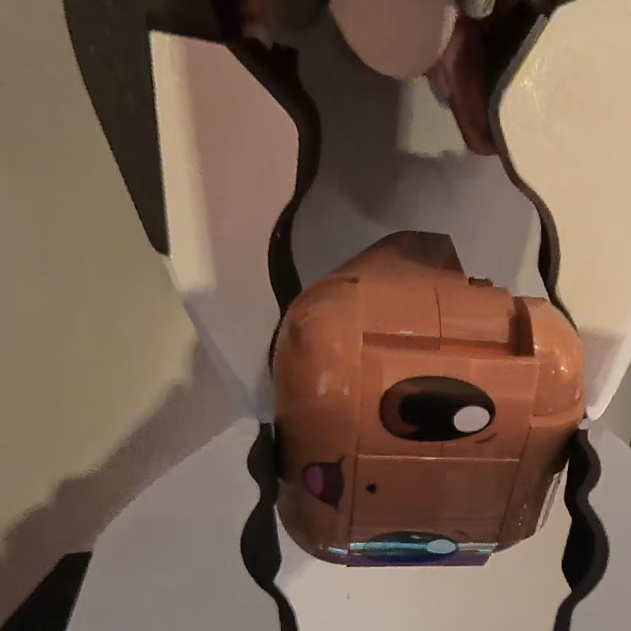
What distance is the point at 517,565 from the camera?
0.898 feet

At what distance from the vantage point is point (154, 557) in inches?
3.51

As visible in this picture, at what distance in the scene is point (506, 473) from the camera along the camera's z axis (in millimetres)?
119

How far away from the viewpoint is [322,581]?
277 millimetres

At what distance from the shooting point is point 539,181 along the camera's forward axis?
0.13 m

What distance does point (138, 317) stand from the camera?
260mm

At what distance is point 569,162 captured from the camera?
12.4cm

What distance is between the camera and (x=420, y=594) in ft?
0.91
